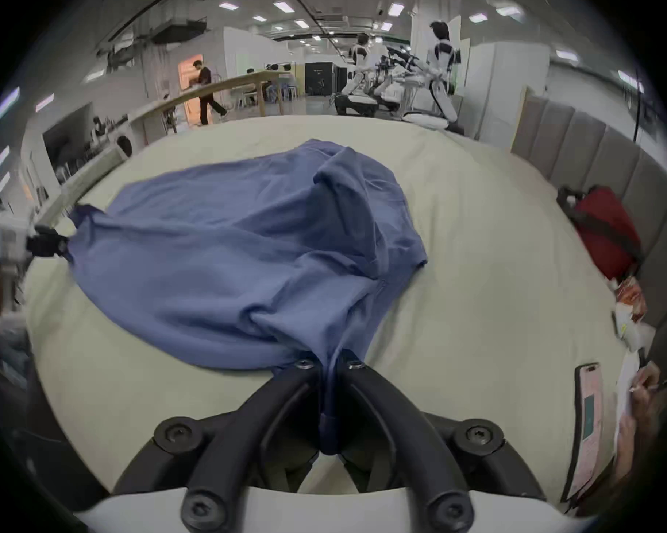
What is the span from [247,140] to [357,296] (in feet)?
1.843

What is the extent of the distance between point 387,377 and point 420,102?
5.332 metres

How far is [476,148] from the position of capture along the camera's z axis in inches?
21.34

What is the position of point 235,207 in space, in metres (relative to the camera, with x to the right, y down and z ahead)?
(-0.120, -0.073, 0.231)

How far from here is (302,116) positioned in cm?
72.3

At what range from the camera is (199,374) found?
0.386 feet

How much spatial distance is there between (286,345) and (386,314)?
0.246 feet

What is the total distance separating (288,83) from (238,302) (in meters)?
6.764

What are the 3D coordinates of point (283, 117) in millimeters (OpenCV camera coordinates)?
(-211, -633, 717)

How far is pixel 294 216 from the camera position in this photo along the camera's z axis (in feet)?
0.618

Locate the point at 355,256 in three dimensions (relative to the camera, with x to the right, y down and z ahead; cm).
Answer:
(1.7, -0.7, 15.6)

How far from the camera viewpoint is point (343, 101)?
2621mm

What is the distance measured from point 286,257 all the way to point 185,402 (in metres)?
0.143

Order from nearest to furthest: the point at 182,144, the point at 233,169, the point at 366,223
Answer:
the point at 366,223 → the point at 233,169 → the point at 182,144

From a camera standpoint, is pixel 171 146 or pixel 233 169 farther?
pixel 171 146

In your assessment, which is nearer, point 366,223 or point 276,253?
point 366,223

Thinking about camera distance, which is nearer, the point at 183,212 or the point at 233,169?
the point at 183,212

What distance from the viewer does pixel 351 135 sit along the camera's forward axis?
0.486 metres

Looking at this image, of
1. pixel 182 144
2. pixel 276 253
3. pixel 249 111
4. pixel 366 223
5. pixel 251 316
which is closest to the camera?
pixel 251 316

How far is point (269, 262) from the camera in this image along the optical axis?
0.153 m

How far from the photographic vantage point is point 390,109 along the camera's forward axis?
3.337 m

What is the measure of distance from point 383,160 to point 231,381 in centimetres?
40.3

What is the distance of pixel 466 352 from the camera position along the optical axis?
131mm
